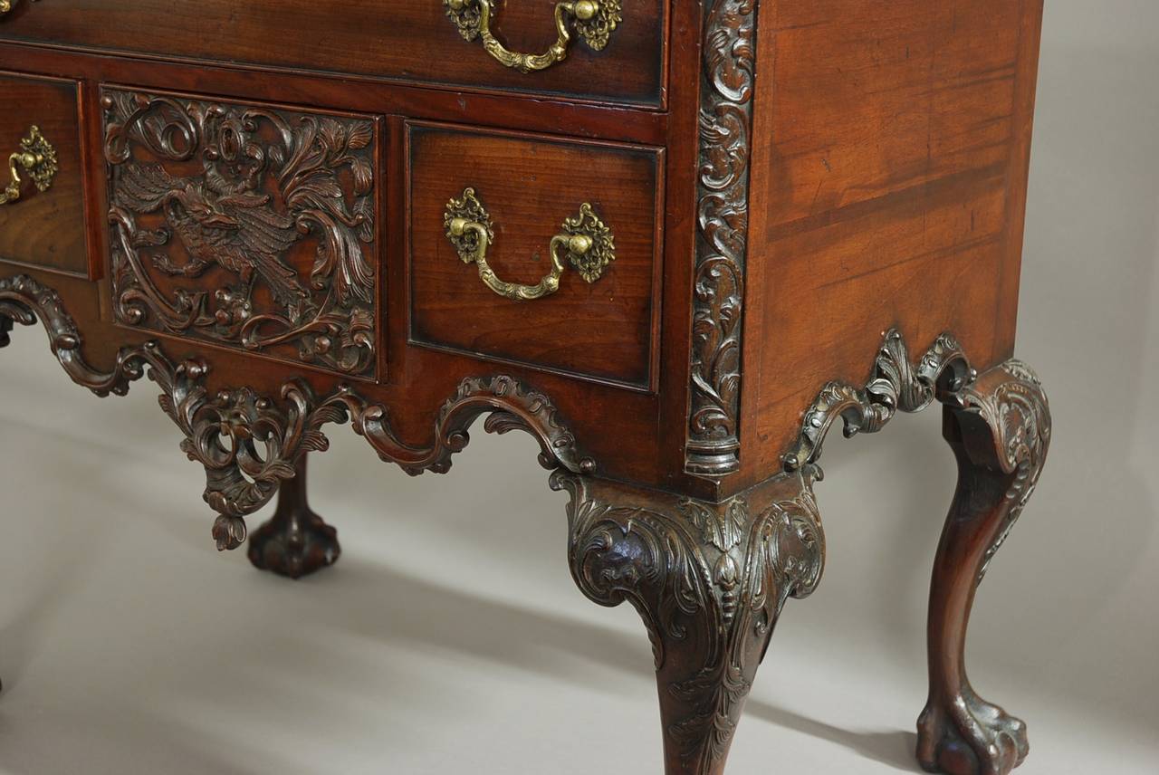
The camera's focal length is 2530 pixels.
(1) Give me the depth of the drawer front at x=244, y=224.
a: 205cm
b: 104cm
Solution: a
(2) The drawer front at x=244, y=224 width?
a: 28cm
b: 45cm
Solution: a
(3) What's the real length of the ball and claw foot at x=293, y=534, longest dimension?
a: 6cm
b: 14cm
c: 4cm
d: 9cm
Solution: b
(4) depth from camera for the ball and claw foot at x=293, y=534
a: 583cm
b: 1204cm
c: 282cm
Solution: c
